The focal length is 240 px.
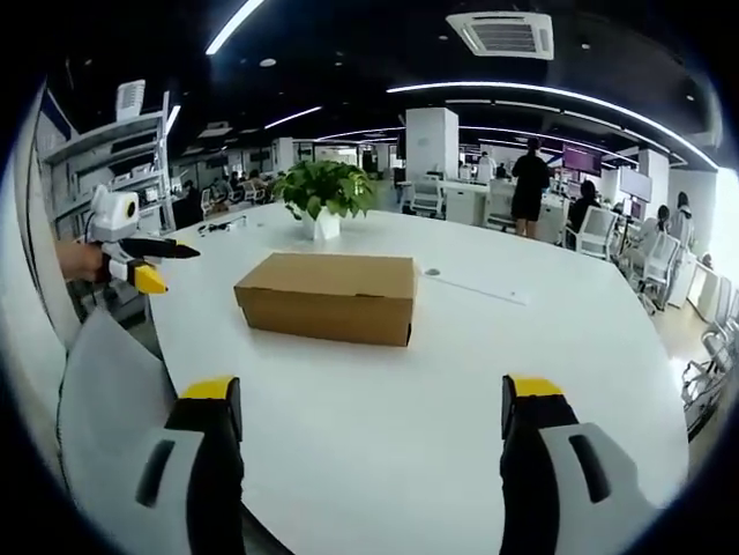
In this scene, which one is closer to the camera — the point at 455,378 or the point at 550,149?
the point at 455,378

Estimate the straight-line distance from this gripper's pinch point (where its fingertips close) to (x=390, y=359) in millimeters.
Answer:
232

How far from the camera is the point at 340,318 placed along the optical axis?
36.3 centimetres

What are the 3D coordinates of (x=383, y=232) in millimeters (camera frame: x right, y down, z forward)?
(55, -160, 958)

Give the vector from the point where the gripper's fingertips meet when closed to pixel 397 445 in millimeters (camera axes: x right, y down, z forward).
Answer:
(19, 134, 90)

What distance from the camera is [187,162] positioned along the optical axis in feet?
14.660

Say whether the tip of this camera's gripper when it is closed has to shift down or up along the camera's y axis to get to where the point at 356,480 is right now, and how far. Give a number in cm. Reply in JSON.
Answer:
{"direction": "down", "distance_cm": 15.3}

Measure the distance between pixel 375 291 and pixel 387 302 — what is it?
23 millimetres

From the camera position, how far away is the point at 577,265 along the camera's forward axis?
2.115 feet

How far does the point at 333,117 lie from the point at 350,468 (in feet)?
21.472

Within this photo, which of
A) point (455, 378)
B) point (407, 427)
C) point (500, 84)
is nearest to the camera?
point (407, 427)

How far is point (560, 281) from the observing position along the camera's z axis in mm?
542

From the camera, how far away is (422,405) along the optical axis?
26.8 cm

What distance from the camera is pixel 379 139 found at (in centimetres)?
538.1

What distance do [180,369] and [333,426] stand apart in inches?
10.98

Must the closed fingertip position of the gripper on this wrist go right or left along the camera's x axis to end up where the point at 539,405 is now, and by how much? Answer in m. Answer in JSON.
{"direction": "right", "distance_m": 0.057}

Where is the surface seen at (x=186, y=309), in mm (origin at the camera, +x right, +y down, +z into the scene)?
(-438, 86, 456)

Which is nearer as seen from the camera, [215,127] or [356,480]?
[356,480]

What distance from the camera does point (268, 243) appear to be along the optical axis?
87.7cm

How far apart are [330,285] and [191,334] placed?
312 millimetres

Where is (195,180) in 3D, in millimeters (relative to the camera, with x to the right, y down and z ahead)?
(-4509, -2386, 4783)

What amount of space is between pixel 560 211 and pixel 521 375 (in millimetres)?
2912

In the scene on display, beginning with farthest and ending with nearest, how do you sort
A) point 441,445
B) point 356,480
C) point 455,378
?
point 455,378 > point 441,445 > point 356,480

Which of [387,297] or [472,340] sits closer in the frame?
[387,297]

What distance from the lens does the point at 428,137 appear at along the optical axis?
16.202ft

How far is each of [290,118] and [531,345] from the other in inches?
259.29

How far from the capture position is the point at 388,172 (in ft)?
18.511
